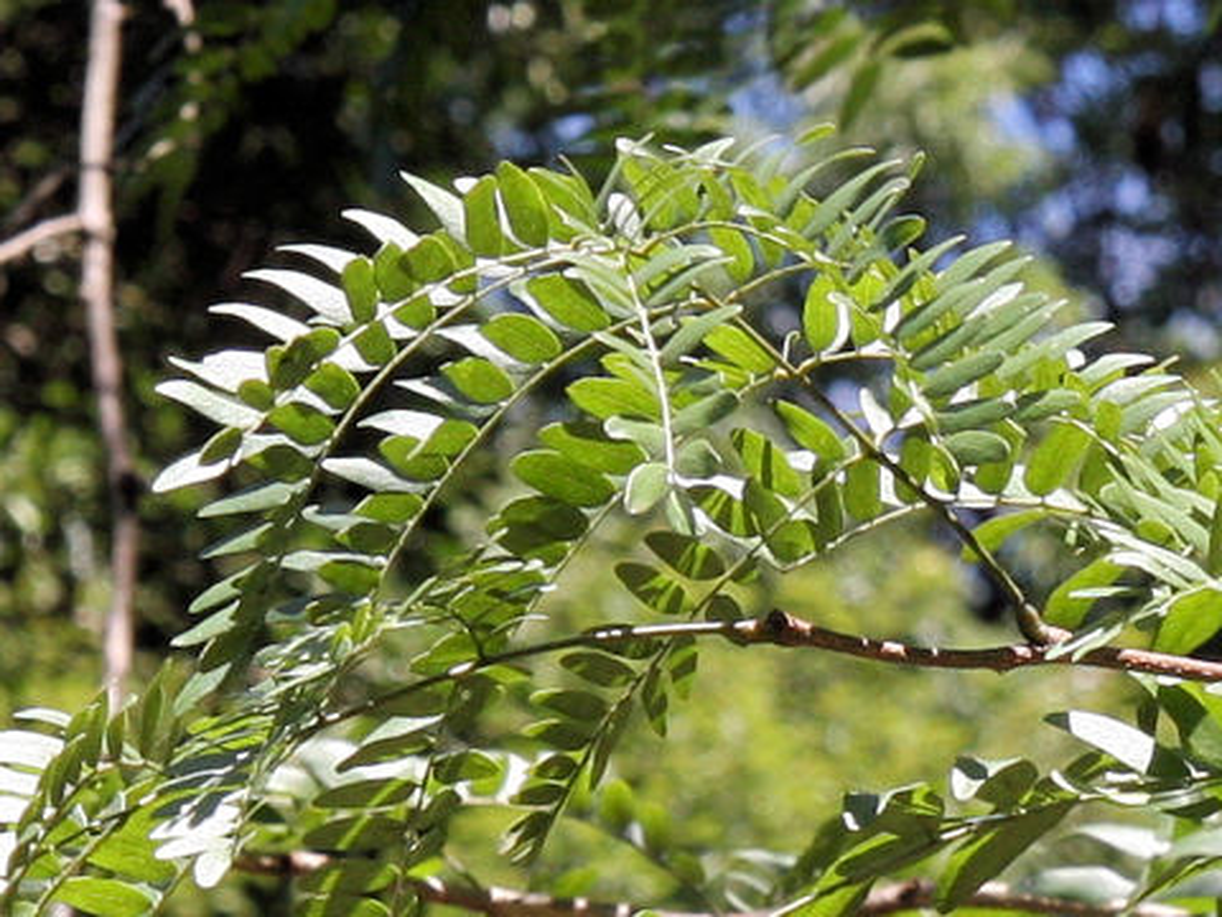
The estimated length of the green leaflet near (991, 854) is 3.2 cm.
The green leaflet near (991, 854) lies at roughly 58.6 cm from the camera.
